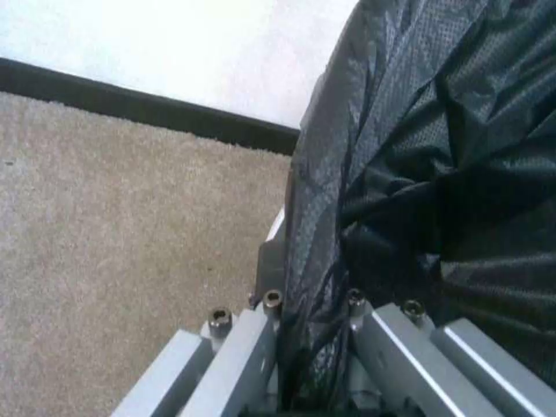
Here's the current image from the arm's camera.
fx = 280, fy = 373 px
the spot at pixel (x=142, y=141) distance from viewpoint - 508 mm.
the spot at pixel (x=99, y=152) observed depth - 480 mm.
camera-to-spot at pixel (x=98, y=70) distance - 452 mm.
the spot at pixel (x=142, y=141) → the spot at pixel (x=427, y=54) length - 498 mm.
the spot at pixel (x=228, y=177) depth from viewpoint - 525 mm.
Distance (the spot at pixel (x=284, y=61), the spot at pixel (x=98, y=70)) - 301 mm.
